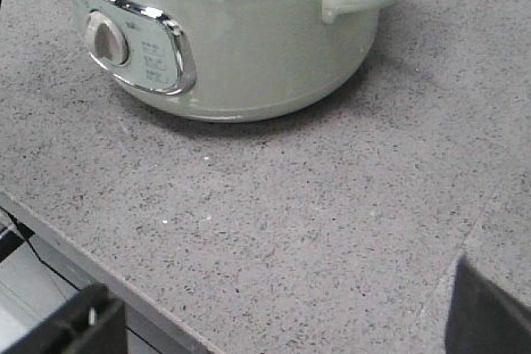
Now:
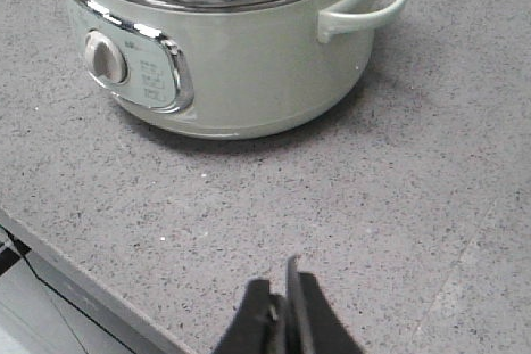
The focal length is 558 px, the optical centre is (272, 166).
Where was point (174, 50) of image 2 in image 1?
[176, 31]
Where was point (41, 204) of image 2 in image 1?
[43, 187]
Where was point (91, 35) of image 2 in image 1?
[92, 16]
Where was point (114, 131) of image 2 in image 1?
[116, 114]
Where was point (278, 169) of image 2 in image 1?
[281, 152]
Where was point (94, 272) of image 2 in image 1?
[97, 255]
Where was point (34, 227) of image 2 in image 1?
[36, 209]
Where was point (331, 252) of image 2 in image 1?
[334, 235]
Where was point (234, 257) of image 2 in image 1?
[237, 240]
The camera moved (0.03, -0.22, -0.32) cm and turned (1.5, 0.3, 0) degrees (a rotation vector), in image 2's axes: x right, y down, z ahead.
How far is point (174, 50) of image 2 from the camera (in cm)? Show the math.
In image 1: (176, 31)
Lens distortion: small
Without the rotation = (176, 31) rotated by (-1.5, -0.3, 0) degrees = (174, 46)
Parallax in y = 46 − 50 = -4 px, too small to triangulate
Estimated depth ≈ 36.5 cm
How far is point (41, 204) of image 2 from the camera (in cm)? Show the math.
In image 1: (43, 187)
Lens distortion: small
Without the rotation = (43, 187) rotated by (-1.5, -0.3, 0) degrees = (39, 202)
Parallax in x = 39 − 41 = -2 px, too small to triangulate
Estimated depth ≈ 41.8 cm
